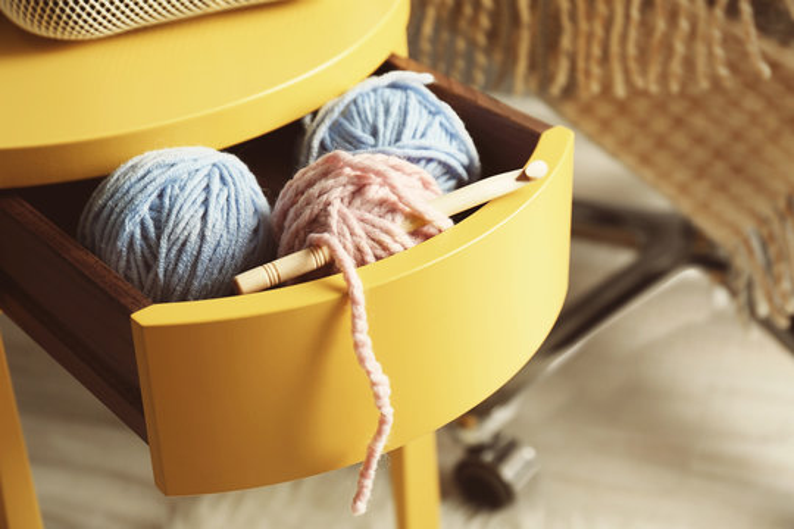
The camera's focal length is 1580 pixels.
- I'm checking: the light blue yarn ball seen at (178, 222) further than 400 millimeters from the camera?
- Yes.
- Which one is less deep in the scene, the chair caster wheel or the pink yarn ball seen at (356, 240)?
- The pink yarn ball.
- What's the straight distance from the pink yarn ball seen at (356, 240) over to the curved drawer edge seen at (309, 366)?
- About 68 millimeters.
- Quick check: how far is the light blue yarn ball seen at (178, 222) from the wooden crochet hook seen at (443, 204)?
- About 123 millimeters.
- Estimate the distance between the camera and the wooden crochet hook.
- About 724 millimeters.
- Work out which of the curved drawer edge and the spot at (585, 66) is closer to the camera.
- The curved drawer edge.
